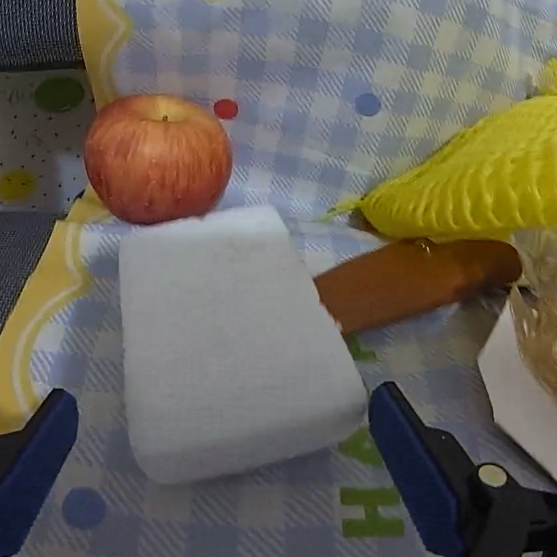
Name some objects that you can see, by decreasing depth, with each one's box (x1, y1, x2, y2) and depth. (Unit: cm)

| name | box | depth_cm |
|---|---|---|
| red apple | [84, 94, 233, 224] | 19.1 |
| brown wooden handle | [314, 240, 522, 334] | 17.5 |
| white cloth block | [119, 207, 367, 484] | 12.3 |

